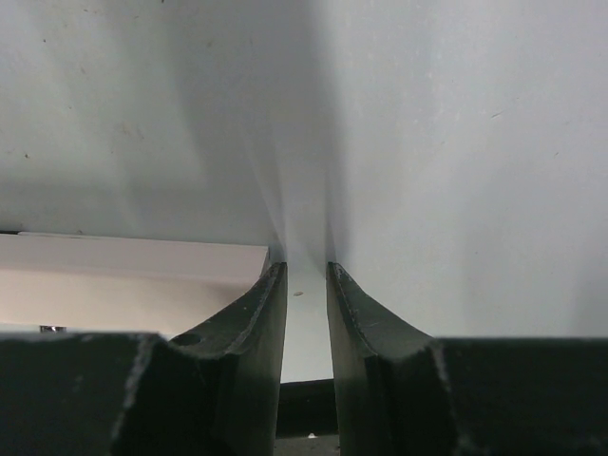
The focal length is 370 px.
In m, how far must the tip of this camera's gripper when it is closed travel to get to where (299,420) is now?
0.102

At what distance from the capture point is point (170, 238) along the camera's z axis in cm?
14.6

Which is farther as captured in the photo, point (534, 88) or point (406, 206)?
point (406, 206)

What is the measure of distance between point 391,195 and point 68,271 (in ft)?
0.376

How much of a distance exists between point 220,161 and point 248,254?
36 mm

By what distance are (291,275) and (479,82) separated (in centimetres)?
9.5

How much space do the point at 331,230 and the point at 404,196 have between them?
0.029 m

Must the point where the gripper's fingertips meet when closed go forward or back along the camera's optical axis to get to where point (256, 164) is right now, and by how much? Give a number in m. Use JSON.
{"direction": "back", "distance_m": 0.021}

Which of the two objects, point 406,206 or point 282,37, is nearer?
point 282,37

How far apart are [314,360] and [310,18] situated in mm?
141

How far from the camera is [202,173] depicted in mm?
131

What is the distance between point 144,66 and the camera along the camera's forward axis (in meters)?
0.114

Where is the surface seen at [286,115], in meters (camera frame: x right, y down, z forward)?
(-0.007, -0.037, 0.119)

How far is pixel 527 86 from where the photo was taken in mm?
110

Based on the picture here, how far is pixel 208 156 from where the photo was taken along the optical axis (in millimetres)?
128

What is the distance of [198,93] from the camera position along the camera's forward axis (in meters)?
0.118

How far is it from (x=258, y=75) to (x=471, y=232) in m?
0.092

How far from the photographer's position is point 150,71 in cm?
11.5

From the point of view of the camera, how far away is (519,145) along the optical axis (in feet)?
0.392

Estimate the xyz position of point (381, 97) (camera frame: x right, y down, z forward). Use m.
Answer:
(0.023, -0.041, 0.115)

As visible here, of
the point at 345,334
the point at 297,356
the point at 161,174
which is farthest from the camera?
the point at 297,356

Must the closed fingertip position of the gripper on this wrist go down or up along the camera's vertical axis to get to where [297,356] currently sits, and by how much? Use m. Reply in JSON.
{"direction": "down", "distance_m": 0.043}

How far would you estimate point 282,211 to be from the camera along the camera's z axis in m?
0.137

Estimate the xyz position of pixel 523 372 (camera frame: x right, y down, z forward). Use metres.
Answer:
(0.019, 0.013, 0.032)

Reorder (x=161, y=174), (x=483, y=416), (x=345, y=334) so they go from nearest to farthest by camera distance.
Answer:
(x=483, y=416)
(x=345, y=334)
(x=161, y=174)

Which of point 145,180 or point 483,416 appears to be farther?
point 145,180

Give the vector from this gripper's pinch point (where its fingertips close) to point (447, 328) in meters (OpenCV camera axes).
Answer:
(0.062, 0.026, 0.011)
